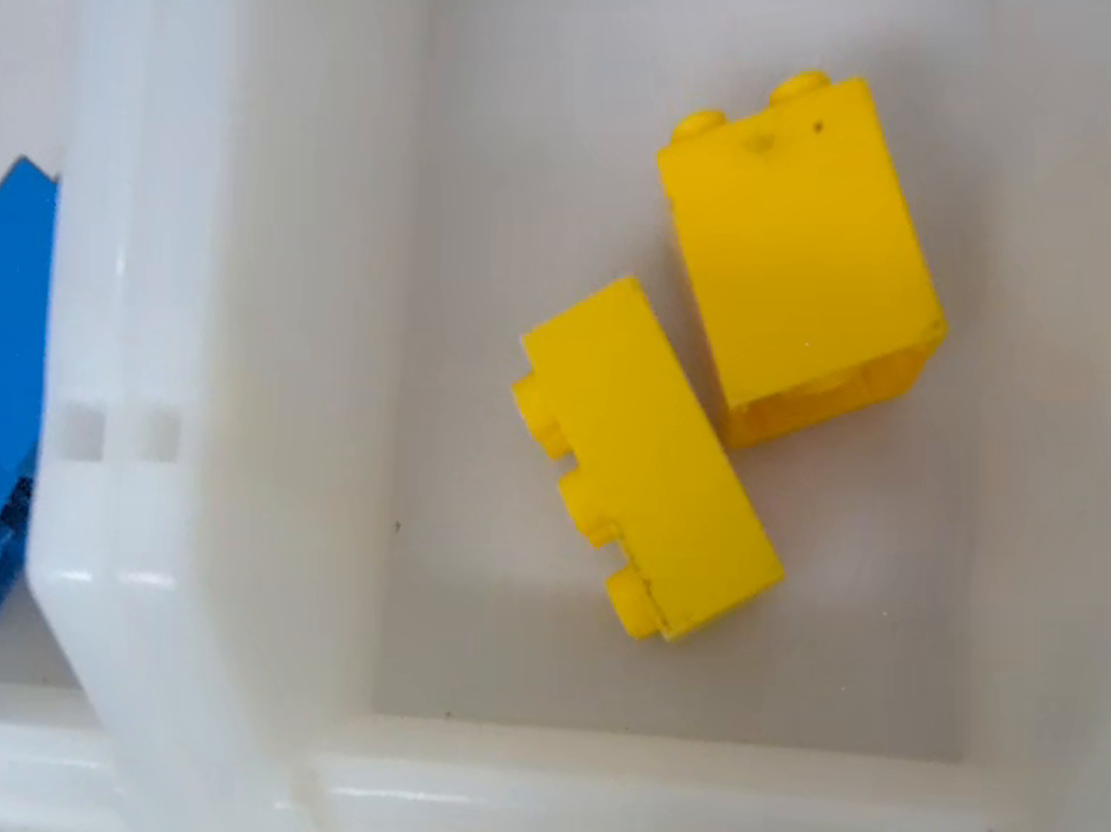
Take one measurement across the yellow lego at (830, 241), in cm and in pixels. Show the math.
True span ≈ 3.2 cm
Opposite edges: (691, 287), (907, 216)
Apparent span = √((907 − 691)² + (287 − 216)²) = 227 px
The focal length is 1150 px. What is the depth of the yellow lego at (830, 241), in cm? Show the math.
Depth = focal length × true span / apparent span = 1150 × 3.2 / 227 = 16.2 cm
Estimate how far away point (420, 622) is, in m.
0.203
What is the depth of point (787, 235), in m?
0.166
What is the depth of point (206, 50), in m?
0.136
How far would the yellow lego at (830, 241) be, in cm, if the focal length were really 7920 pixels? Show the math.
Depth = focal length × true span / apparent span = 7920 × 3.2 / 227 = 111.6 cm
